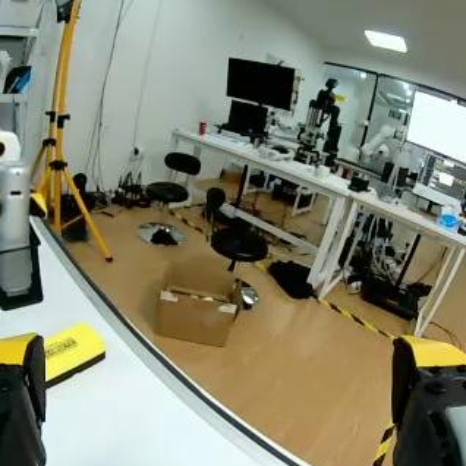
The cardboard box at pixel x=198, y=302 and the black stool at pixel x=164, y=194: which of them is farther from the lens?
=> black stool
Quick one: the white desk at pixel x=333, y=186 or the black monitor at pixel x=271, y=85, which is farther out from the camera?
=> black monitor
